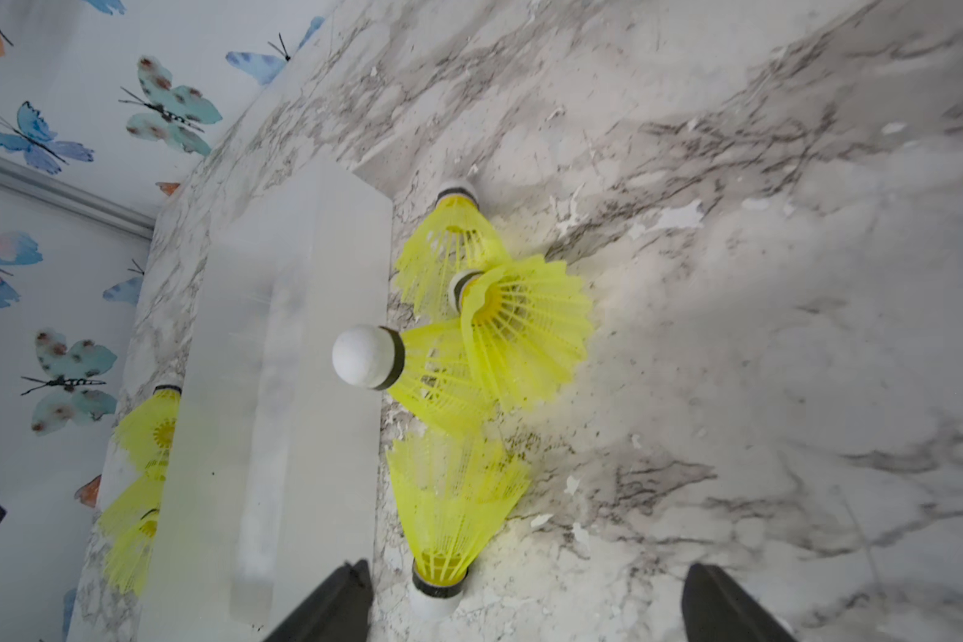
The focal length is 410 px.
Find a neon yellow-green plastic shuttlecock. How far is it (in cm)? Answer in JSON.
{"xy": [522, 304], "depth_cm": 21.0}
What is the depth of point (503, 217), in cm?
24.0
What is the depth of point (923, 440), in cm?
12.3
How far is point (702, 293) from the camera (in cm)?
16.8
